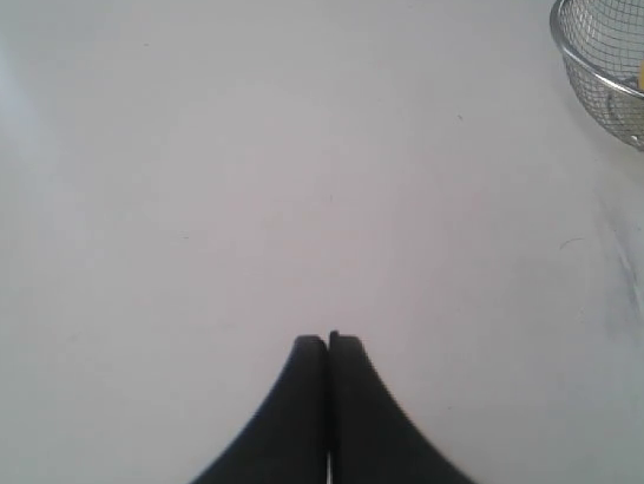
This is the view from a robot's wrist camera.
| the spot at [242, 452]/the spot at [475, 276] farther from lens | the spot at [475, 276] |
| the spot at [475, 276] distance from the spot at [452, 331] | 0.038 metres |
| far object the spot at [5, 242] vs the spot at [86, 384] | the spot at [5, 242] |
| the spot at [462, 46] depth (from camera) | 0.479 metres |
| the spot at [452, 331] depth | 0.274 metres |
